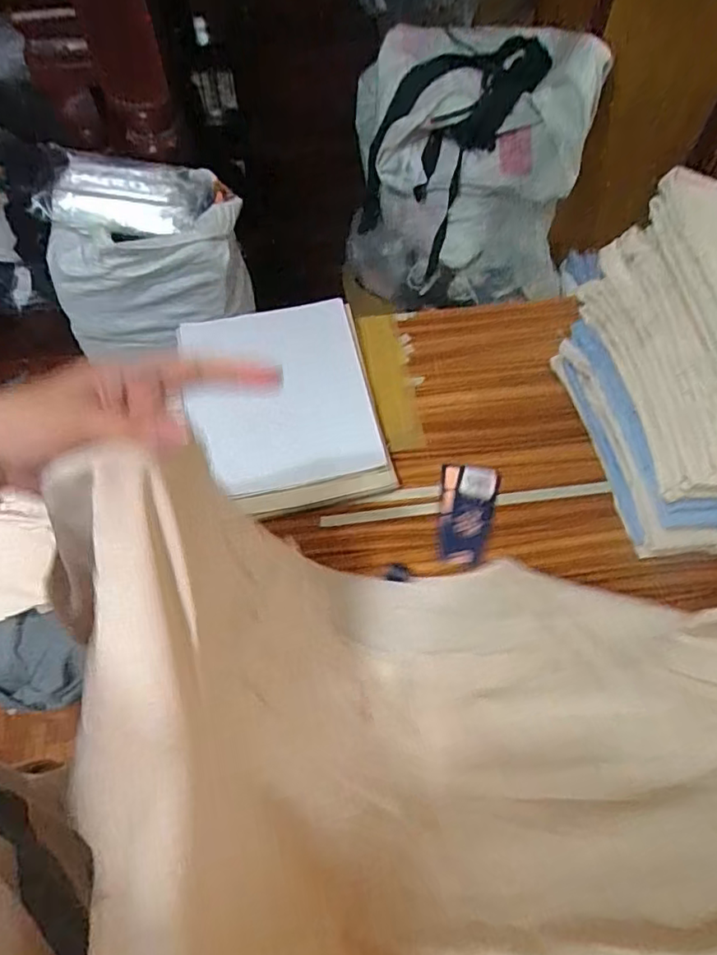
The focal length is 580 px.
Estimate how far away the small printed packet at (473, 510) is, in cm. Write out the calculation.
Edge pixels: (472, 465), (460, 569)
True size ~ 10.8 cm
Apparent size = sqrt((472 - 460)**2 + (569 - 465)**2) = 105 px
Distance from the camera = focal length * true size / apparent size = 580 * 10.8 / 105 = 59.7 cm
